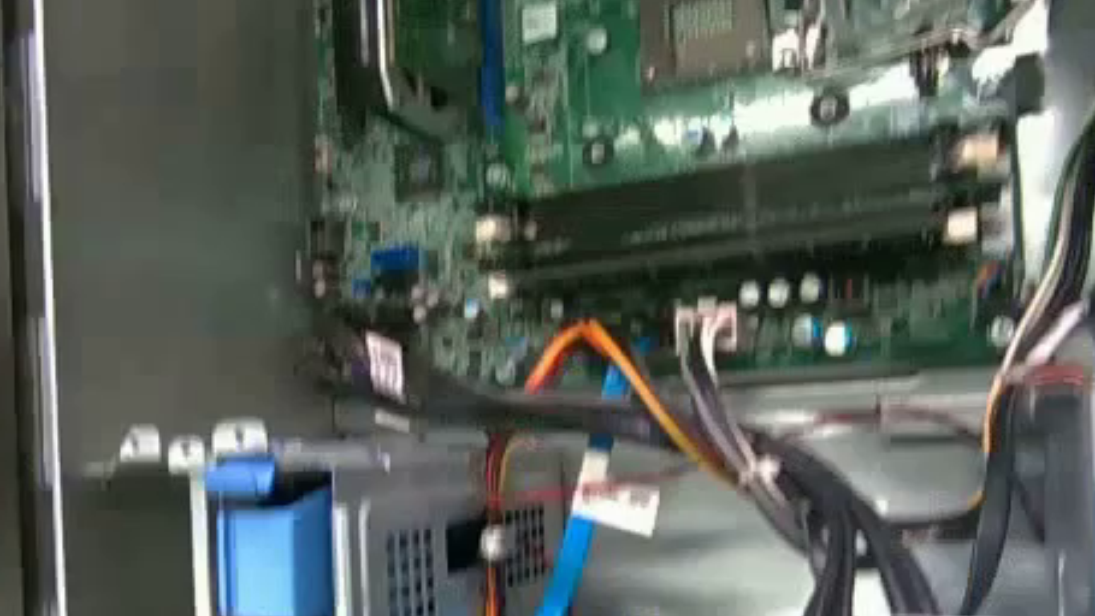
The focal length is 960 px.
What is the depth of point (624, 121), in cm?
33.1
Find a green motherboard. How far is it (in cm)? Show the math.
Location: (650, 83)
Edges: (321, 110), (1021, 110)
Apparent span = 1021 − 321 = 700 px
Real span ≈ 24.8 cm
Depth = focal length × real span / apparent span = 960 × 24.8 / 700 = 34.0 cm
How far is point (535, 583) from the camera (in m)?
0.313
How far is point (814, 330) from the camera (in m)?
0.303
